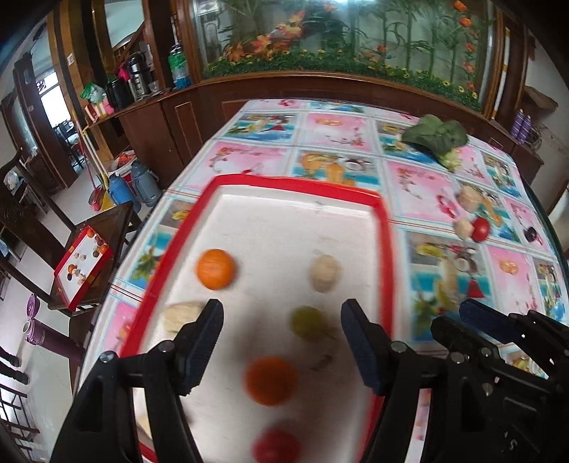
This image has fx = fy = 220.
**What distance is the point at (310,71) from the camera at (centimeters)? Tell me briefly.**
The z-distance from the camera to the point at (310,71) is 85.8 cm.

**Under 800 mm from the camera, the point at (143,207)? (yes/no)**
No.

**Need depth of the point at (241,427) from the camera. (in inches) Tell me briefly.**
The range from the camera to the point at (241,427) is 4.7 in.

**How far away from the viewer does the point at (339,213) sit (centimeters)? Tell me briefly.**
The estimated depth of the point at (339,213) from the camera is 23.7 cm.

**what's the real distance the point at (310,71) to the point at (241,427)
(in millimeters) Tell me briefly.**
The point at (310,71) and the point at (241,427) sit about 1279 mm from each other.

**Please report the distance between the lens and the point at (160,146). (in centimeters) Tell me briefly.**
The depth of the point at (160,146) is 116.9 cm.

